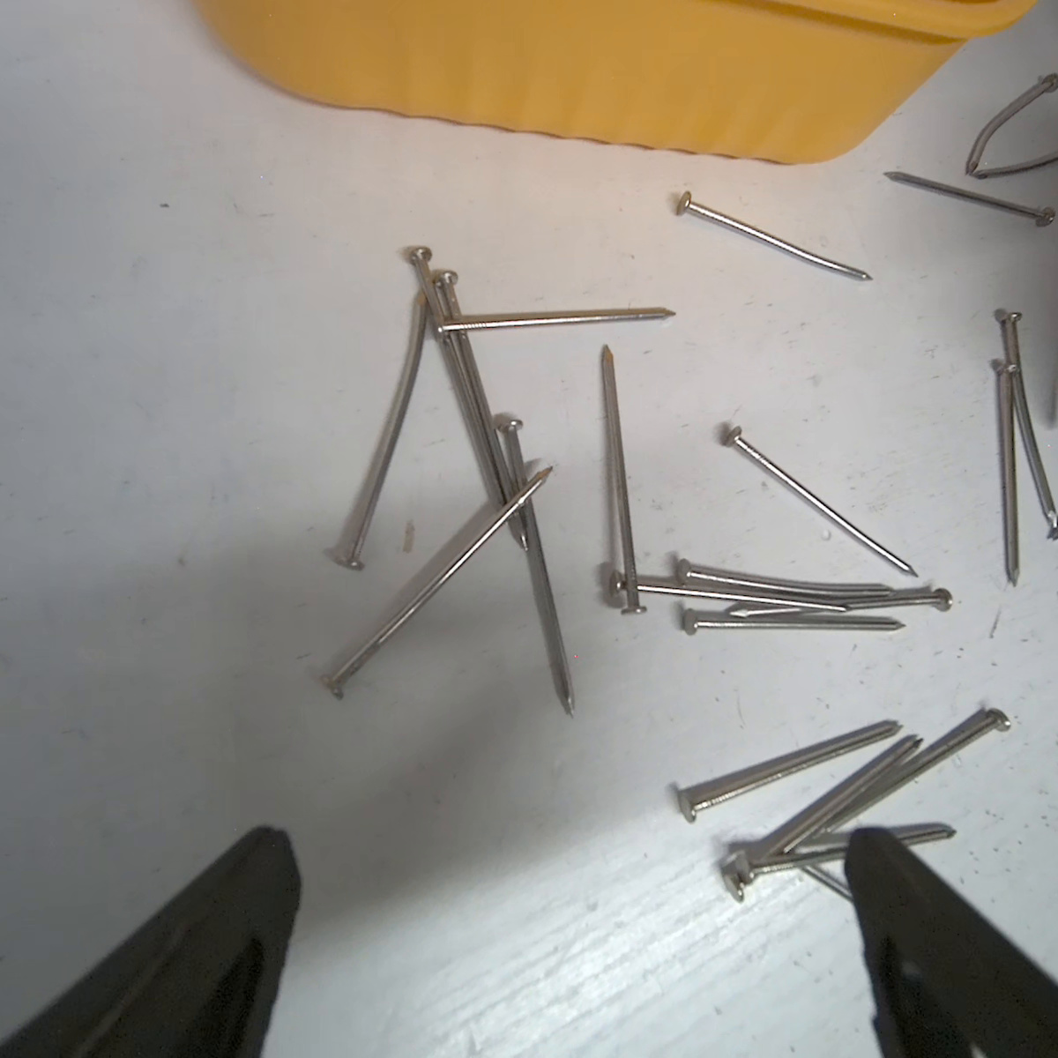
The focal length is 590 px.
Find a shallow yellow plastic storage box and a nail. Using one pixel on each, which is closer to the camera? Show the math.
Shallow yellow plastic storage box: at (747, 78), depth ≈ 16.4 cm
Nail: at (688, 207), depth ≈ 19.0 cm
Compare the depths: 16.4 < 19.0
Closer to the camera: shallow yellow plastic storage box
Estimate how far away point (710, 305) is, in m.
0.190
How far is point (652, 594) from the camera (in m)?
0.166
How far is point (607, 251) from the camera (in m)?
0.183
